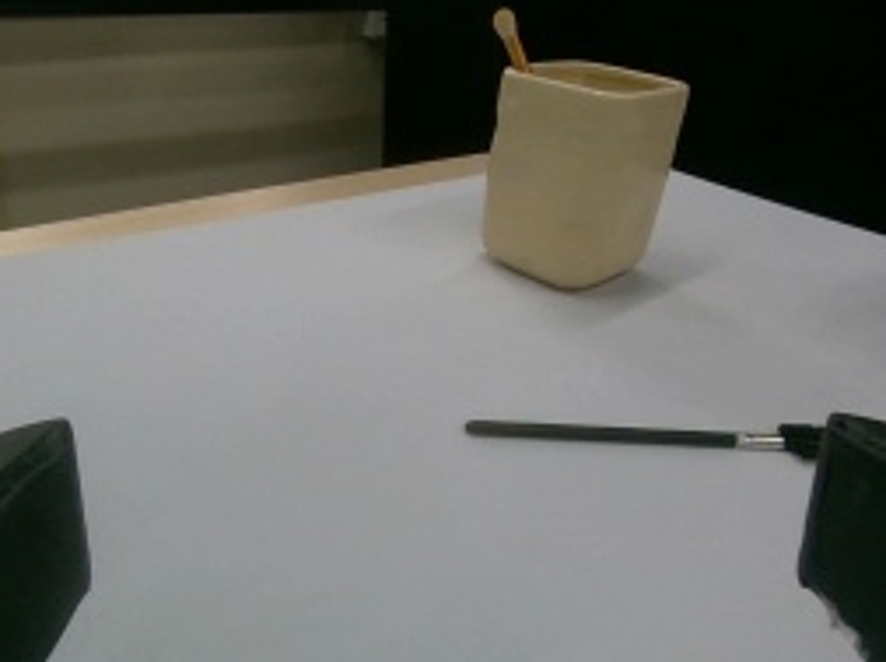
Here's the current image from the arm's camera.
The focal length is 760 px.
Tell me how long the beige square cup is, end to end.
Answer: 13.6 centimetres
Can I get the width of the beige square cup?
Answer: 9.3 centimetres
